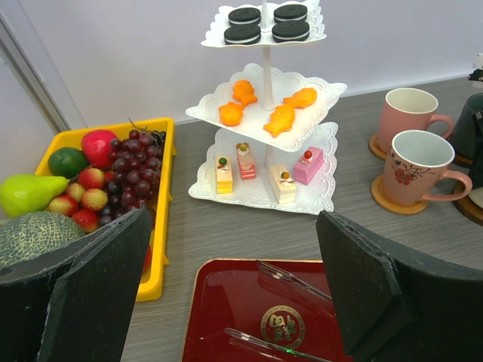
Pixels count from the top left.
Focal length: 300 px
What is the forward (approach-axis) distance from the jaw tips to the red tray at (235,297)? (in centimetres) Estimated 5.6 cm.
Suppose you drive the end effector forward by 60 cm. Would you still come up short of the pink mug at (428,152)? No
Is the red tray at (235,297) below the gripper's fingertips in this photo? Yes.
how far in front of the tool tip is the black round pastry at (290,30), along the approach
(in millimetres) Around 281 mm forward.
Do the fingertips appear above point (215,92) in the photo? No.
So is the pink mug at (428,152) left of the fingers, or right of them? For the pink mug at (428,152), it's right.
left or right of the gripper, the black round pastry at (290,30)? Confirmed: right.
